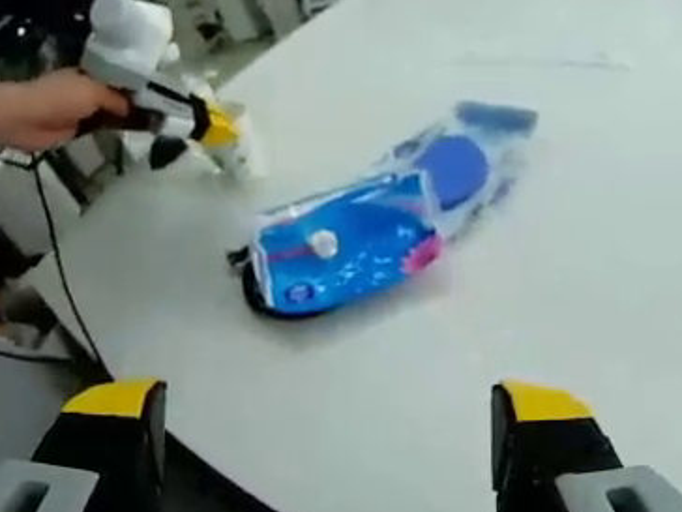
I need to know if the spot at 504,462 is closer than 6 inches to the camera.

Yes

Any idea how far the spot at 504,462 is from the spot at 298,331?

About 8.7 inches

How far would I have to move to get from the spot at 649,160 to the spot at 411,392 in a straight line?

About 11.7 inches

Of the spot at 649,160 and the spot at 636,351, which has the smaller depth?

The spot at 636,351

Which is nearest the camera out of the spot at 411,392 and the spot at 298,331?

The spot at 411,392

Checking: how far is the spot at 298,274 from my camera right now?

About 11.1 inches

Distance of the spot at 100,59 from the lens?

About 9.4 inches

